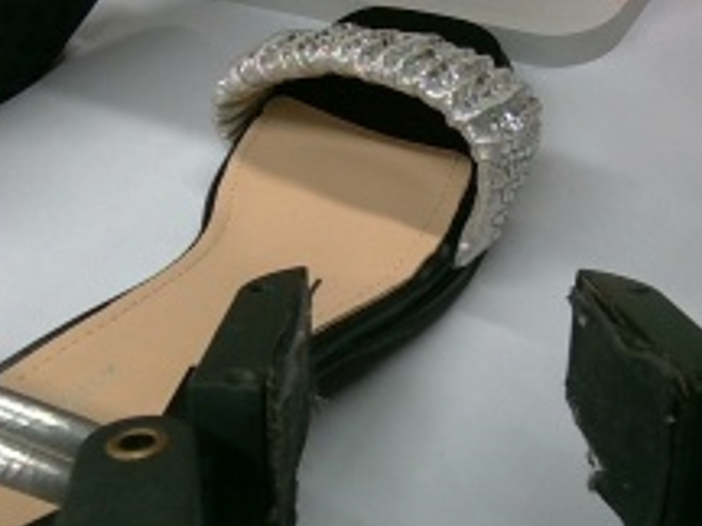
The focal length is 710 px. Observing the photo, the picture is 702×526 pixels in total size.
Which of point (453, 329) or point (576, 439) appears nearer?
point (576, 439)

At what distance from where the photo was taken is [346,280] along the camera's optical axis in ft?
0.54

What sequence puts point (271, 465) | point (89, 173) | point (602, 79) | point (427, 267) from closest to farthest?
point (271, 465) < point (427, 267) < point (602, 79) < point (89, 173)

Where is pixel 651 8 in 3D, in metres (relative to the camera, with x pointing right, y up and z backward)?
(0.106, 0.090, -0.245)

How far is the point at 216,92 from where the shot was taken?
0.21m

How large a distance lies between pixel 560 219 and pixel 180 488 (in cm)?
15.0

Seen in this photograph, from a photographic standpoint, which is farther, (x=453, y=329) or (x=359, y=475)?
(x=453, y=329)

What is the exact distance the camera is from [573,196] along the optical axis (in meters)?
0.20

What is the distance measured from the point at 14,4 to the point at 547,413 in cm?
24.0

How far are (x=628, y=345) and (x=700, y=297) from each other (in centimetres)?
9.9

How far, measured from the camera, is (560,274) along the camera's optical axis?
0.583 ft

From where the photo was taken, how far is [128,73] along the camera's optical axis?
0.937ft

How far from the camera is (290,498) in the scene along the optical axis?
8.2 centimetres

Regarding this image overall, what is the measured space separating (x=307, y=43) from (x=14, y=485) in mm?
136

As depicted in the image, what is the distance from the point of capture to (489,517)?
0.14 metres

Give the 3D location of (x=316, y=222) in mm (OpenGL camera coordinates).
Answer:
(-8, 10, -183)

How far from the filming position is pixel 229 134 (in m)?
0.22

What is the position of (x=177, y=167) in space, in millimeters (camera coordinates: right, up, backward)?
(-58, 32, -239)

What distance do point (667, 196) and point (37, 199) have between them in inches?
7.84

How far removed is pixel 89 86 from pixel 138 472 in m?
0.25

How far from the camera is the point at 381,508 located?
0.483 ft

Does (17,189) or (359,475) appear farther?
(17,189)

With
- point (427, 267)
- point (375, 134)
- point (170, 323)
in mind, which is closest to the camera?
point (170, 323)
